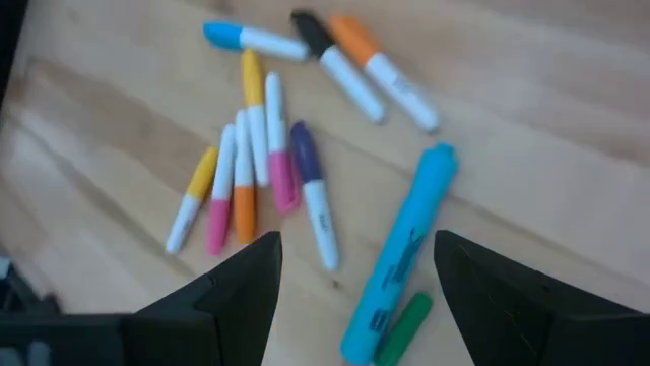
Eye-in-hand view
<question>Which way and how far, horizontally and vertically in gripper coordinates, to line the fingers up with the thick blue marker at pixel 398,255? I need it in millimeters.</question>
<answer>Move 25 mm to the right and 34 mm down.</answer>
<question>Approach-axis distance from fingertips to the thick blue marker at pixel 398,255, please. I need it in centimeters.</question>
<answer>Still 4.4 cm.</answer>
